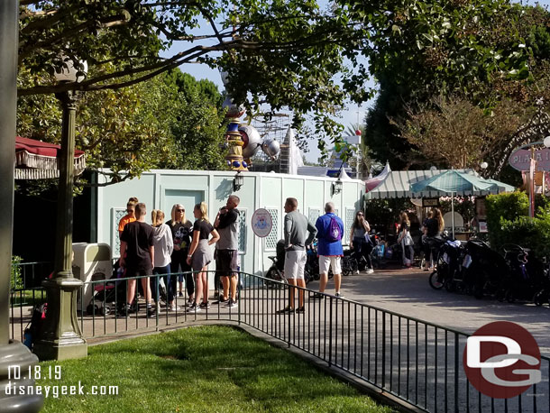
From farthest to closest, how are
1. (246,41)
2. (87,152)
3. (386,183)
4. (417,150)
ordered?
(417,150) → (386,183) → (87,152) → (246,41)

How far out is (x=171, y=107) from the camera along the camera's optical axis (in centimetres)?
3666

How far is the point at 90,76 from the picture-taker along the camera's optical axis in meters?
17.6

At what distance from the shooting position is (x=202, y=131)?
3606 centimetres

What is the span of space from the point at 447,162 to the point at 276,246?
20247 millimetres

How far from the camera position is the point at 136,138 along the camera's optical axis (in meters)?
15.9

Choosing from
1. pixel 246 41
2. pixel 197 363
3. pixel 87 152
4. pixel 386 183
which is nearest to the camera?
pixel 197 363

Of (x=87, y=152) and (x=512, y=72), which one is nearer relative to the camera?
(x=512, y=72)

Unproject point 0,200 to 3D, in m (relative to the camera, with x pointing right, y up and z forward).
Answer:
(-1.01, 0.02, 2.61)

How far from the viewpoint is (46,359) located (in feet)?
26.4

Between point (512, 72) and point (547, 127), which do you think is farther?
point (547, 127)

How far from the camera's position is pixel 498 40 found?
426 inches

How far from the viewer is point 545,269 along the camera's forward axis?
1305 cm

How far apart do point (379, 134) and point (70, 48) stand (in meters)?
34.1

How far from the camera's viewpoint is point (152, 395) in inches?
253

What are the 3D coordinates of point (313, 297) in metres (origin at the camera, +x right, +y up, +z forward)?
(0.50, -1.18, 9.16)

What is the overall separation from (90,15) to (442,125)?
83.8 ft

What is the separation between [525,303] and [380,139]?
98.7 ft

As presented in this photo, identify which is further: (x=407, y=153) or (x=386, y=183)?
(x=407, y=153)

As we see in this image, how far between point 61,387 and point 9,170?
14.7ft

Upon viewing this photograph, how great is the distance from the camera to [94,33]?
29.0ft

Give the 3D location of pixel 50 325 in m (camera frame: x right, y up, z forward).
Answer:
(-2.60, -1.38, 8.15)

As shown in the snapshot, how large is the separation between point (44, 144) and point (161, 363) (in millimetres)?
3831
